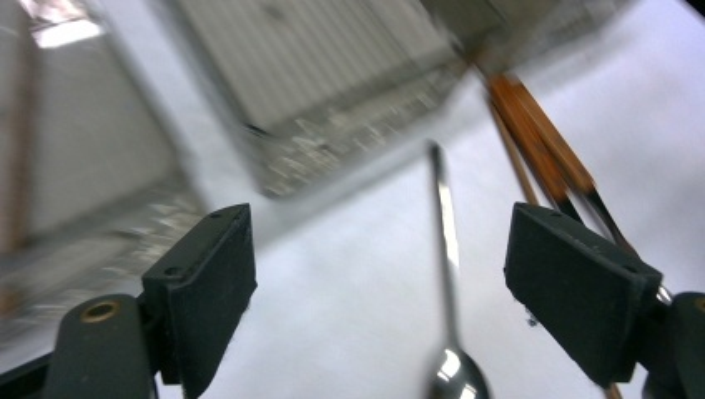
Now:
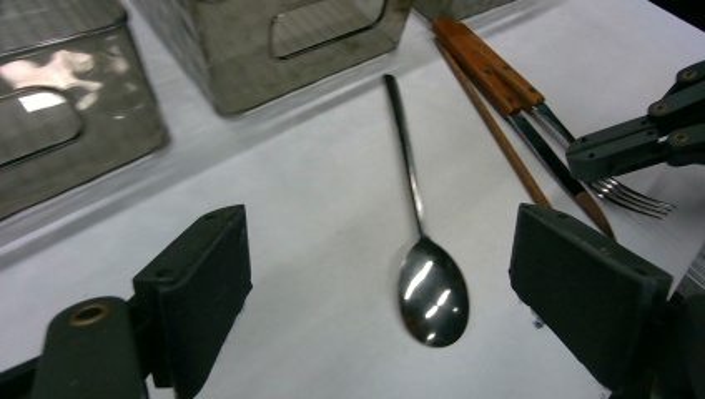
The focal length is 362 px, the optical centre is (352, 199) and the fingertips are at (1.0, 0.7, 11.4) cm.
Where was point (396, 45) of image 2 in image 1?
[444, 101]
